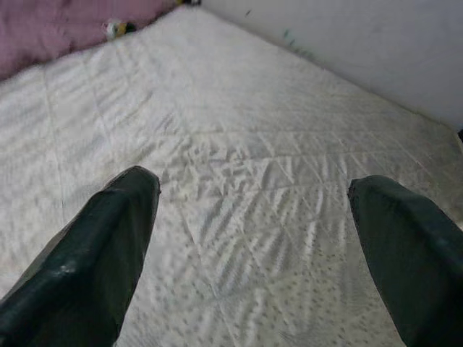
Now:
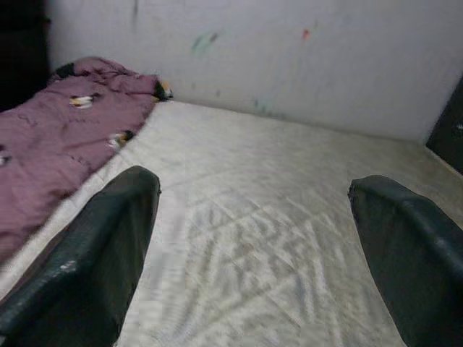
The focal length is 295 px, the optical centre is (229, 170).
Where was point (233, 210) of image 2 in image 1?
[195, 125]
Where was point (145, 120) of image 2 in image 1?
[157, 18]
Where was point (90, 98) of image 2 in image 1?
out of view
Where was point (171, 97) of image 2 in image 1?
[198, 2]
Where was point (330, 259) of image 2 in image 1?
[265, 199]
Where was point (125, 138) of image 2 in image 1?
[124, 29]
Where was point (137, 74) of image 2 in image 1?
out of view
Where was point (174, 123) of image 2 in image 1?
[187, 29]
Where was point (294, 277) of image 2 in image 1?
[216, 201]
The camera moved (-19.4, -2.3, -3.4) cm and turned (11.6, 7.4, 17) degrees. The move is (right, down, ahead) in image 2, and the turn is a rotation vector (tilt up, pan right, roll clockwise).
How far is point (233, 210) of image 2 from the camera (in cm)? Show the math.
Match in image 1: (195, 125)
Lens distortion: small
Corrected for the turn = (195, 125) rotated by (-11.6, -7.4, -17) degrees = (153, 202)
Disparity in x = 153 - 233 = -80 px
Pixels from centre = 153 - 229 = -76 px
Depth = (focal length · move right - pixels from centre · move ahead) / disparity = (295 · (-19.4) - (-76) · (-3.4)) / (-80) = (-5723 - 258.4) / (-80) = -5981.4 / (-80) = 74.8 cm
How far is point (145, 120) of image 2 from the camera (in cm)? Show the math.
Match in image 1: (157, 18)
Lens distortion: small
Corrected for the turn = (157, 18) rotated by (-11.6, -7.4, -17) degrees = (90, 113)
Disparity in x = 90 - 145 = -55 px
Pixels from centre = 90 - 229 = -139 px
Depth = (focal length · move right - pixels from centre · move ahead) / disparity = (295 · (-19.4) - (-139) · (-3.4)) / (-55) = (-5723 - 472.6) / (-55) = -6195.6 / (-55) = 112.6 cm
